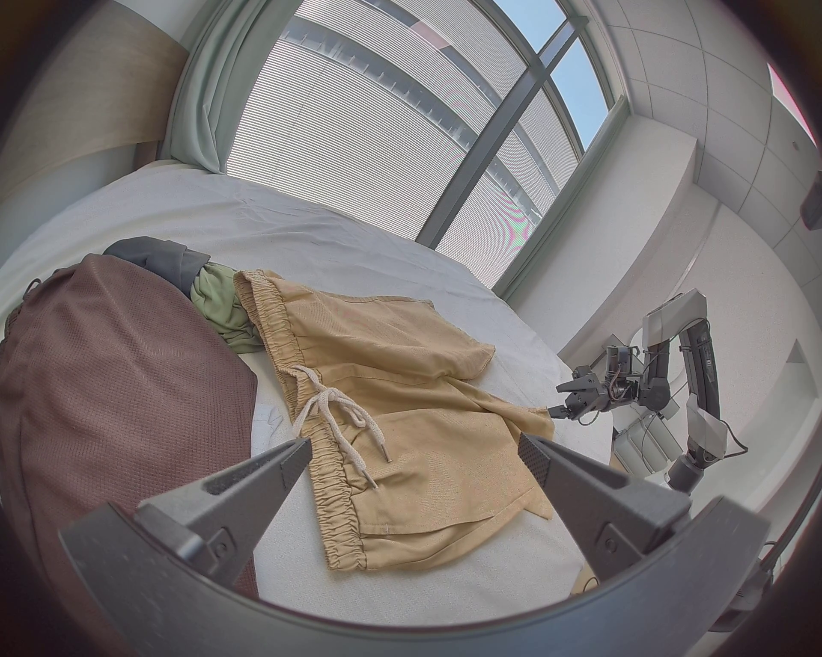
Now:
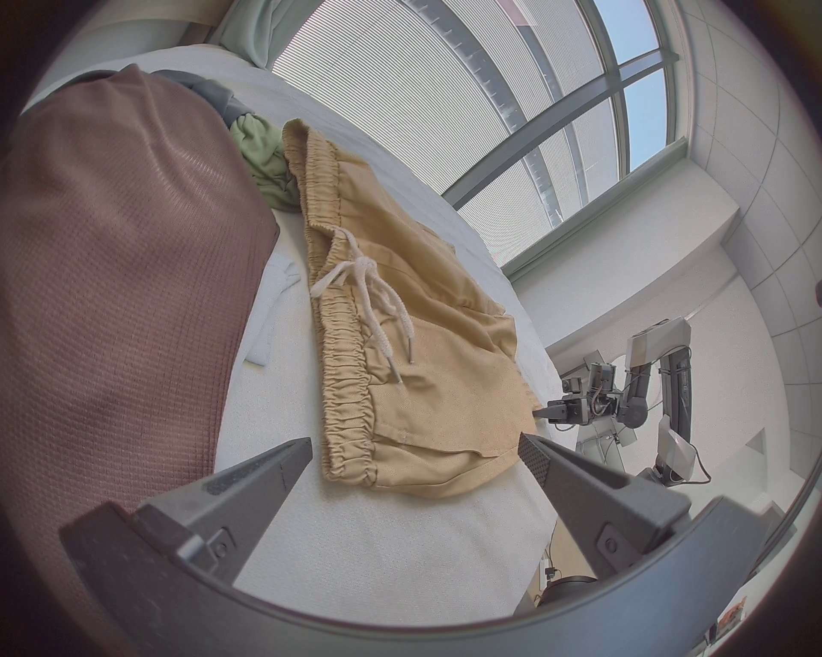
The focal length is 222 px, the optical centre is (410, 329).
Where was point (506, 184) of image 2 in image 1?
[476, 204]
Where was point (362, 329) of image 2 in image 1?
[339, 448]
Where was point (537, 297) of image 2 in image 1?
[539, 300]
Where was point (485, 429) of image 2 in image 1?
[478, 493]
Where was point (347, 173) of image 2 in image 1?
[294, 315]
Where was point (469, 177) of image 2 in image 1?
[439, 210]
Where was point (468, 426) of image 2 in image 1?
[456, 498]
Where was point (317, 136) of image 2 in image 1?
[262, 285]
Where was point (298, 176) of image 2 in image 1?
[257, 325]
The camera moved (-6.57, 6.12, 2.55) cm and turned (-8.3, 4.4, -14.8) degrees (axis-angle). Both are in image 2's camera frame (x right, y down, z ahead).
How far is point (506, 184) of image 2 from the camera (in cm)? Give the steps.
Same point in image 1: (476, 204)
Lens distortion: too large to triangulate
Depth ≈ 130.9 cm
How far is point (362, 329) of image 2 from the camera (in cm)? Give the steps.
Same point in image 1: (339, 448)
Lens distortion: too large to triangulate
Depth ≈ 16.4 cm
